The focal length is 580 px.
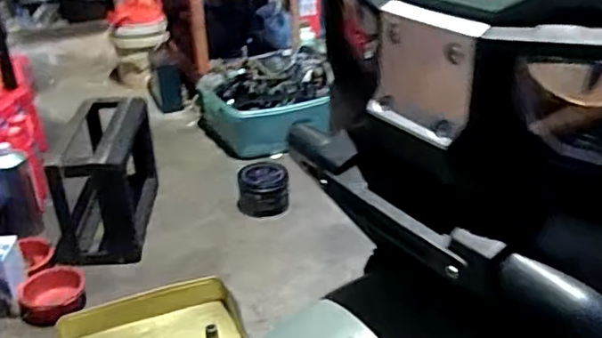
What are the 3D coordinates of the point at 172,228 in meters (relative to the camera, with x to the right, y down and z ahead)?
(-0.322, 0.148, 1.443)

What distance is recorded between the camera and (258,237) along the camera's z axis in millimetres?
1389

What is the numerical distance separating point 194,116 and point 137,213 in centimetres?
67.5

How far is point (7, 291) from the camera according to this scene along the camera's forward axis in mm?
1120

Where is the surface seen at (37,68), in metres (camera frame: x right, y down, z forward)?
(-1.131, -0.431, 2.476)

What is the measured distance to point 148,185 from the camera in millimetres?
1549

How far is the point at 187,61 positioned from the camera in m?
2.161

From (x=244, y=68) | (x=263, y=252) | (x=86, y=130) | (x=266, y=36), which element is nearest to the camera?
(x=263, y=252)

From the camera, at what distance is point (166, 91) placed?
2229 mm

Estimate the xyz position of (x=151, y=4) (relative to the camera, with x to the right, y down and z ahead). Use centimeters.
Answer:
(-62.0, -68.7, 239.5)

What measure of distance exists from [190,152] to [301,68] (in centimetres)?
43.4

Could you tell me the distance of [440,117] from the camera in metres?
0.391

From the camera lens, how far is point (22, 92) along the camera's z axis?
1789mm

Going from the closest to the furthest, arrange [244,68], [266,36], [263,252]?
[263,252], [244,68], [266,36]

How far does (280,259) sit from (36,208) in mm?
637

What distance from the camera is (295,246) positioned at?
1339 mm

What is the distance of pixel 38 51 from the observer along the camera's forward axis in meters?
2.385

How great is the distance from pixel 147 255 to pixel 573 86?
1.175 m

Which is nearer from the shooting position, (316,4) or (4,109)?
(4,109)

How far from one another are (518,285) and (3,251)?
102.4cm

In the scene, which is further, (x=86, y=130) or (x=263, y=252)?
(x=86, y=130)

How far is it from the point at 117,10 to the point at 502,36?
80.11 inches
